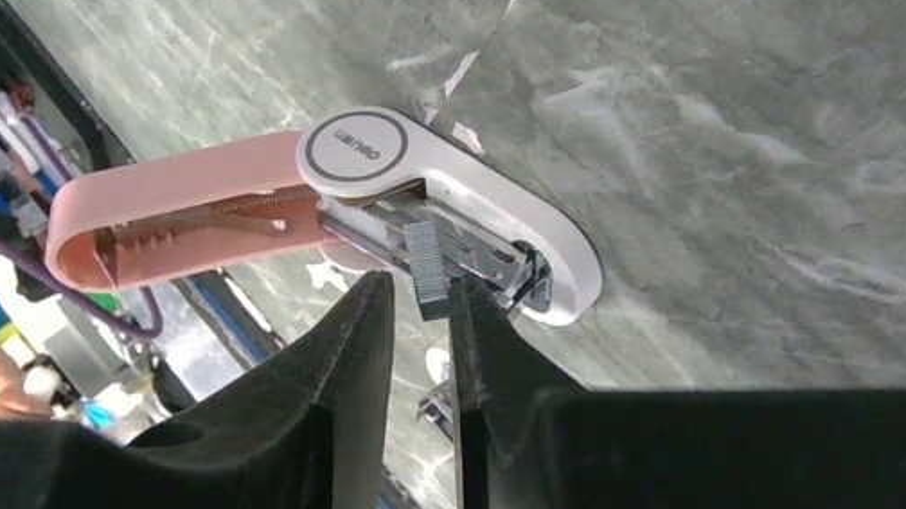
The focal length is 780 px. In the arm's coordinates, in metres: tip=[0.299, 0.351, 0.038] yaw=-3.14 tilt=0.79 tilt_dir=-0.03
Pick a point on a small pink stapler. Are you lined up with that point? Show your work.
Small pink stapler: at (362, 184)
Going straight down, the gripper lands at: (465, 251)
Offset right in the picture: about -0.021 m
Offset up in the picture: about 0.010 m
Picture right, in the arm's axes = (cos(yaw), sin(yaw)) = (cos(-3.14), sin(-3.14)) = (-1.000, -0.002)
Picture up, in the arm's axes = (-sin(yaw), cos(yaw)) = (0.002, -1.000)
Move = offset right * picture right + offset up * picture up = -0.021 * (-1.000, -0.002) + 0.010 * (0.002, -1.000) = (0.021, -0.010) m
New position = tip + move = (0.299, 0.351) + (0.021, -0.010) = (0.320, 0.341) m
Distance to move = sqrt(0.021^2 + (-0.010)^2) = 0.023 m
Lined up (within 0.02 m)? 0.023 >= 0.02, so no
